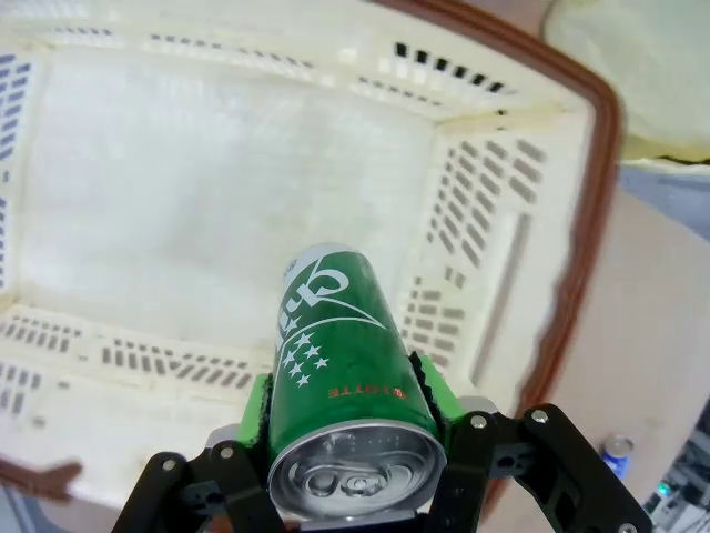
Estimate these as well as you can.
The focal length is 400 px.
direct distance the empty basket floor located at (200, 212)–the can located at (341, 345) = 236mm
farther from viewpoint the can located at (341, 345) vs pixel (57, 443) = pixel (57, 443)
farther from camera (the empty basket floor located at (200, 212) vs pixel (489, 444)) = the empty basket floor located at (200, 212)
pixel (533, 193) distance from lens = 200mm
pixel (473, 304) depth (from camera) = 244mm
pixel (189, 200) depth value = 308mm
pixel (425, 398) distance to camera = 123mm
